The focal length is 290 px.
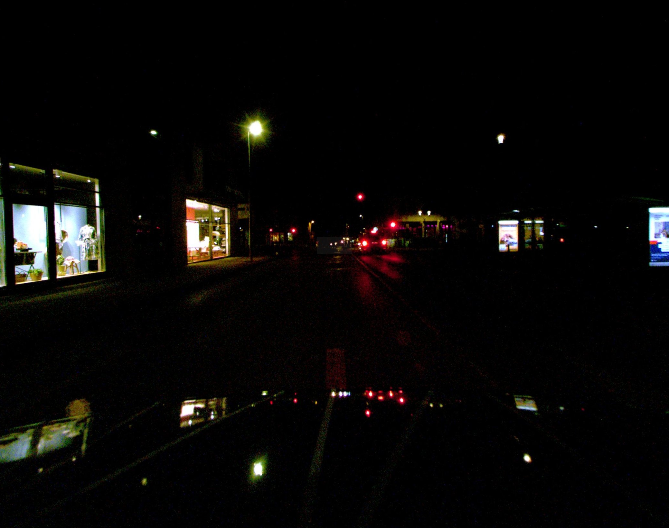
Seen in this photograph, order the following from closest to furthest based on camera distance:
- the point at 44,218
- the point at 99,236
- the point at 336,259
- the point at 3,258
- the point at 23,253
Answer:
the point at 3,258 < the point at 23,253 < the point at 44,218 < the point at 99,236 < the point at 336,259

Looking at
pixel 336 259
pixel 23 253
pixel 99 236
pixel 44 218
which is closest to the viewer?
pixel 23 253

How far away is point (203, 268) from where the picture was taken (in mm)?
14572

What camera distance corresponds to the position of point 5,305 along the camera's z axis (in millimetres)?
7011

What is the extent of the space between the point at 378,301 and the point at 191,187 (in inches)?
526

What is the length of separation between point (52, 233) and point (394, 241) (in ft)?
119

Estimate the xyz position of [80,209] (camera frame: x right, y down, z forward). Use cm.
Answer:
(-814, -178, 932)

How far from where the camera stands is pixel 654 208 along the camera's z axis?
1016 centimetres

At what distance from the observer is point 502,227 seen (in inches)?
691

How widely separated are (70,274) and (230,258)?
11869 mm

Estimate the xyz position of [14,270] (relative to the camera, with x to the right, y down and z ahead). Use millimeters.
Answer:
(-8397, 150, 7732)

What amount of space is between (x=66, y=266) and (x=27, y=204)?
224 cm

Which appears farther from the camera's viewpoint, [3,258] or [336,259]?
[336,259]

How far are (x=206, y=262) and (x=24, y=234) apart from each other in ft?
30.5

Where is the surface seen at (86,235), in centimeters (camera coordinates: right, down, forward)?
(-836, -97, 986)

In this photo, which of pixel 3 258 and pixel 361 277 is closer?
pixel 3 258

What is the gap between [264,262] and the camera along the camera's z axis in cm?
1861

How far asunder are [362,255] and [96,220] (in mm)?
17360

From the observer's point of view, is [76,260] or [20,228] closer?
[20,228]

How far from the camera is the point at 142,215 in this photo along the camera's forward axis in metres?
14.1

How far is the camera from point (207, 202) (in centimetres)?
1767

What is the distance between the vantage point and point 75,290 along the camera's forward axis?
8.99 meters

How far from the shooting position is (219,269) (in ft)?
48.0
